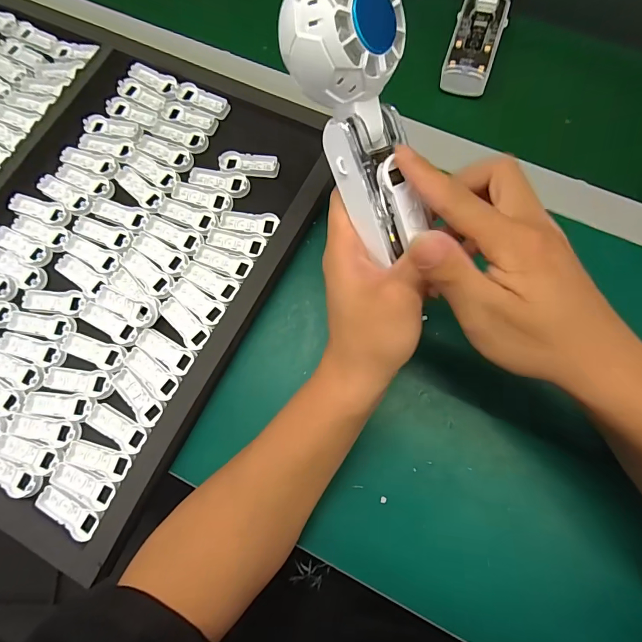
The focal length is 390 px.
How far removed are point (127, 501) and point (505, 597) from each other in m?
0.286

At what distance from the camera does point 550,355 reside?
18.3cm

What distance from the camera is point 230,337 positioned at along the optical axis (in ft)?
1.057

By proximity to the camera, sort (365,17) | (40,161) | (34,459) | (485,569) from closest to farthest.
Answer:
1. (365,17)
2. (485,569)
3. (34,459)
4. (40,161)

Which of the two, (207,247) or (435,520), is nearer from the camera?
(435,520)

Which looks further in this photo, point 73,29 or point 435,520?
point 73,29

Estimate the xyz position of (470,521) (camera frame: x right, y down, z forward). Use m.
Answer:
(0.116, 0.154, 0.291)

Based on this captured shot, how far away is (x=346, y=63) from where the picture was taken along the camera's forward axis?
0.190 meters

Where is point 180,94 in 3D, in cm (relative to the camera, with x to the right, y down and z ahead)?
(-14.0, -22.7, 40.2)

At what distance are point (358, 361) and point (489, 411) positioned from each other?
0.147 m

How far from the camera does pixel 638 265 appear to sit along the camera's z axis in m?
0.332

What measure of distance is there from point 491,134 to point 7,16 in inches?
21.78

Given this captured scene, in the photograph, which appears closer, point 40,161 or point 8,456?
point 8,456

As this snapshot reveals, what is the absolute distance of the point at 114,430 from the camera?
322mm

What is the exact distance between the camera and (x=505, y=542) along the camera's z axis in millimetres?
282

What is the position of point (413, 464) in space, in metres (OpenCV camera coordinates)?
(0.074, 0.115, 0.306)

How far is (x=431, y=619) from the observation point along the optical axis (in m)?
0.276

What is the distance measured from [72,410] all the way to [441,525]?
0.308 meters

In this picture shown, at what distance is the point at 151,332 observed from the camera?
0.339m

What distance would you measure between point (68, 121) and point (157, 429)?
12.47 inches

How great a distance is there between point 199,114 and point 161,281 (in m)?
0.175

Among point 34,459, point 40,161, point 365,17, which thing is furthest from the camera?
point 40,161

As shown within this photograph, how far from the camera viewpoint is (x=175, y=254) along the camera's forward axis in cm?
35.7
